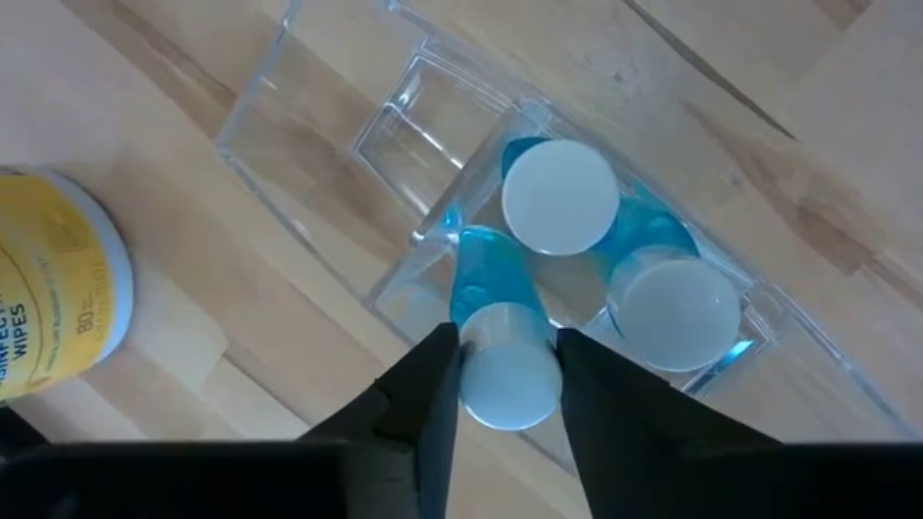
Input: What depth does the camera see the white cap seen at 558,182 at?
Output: 120mm
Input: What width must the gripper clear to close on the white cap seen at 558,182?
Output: 29mm
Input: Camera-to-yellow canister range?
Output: 199mm
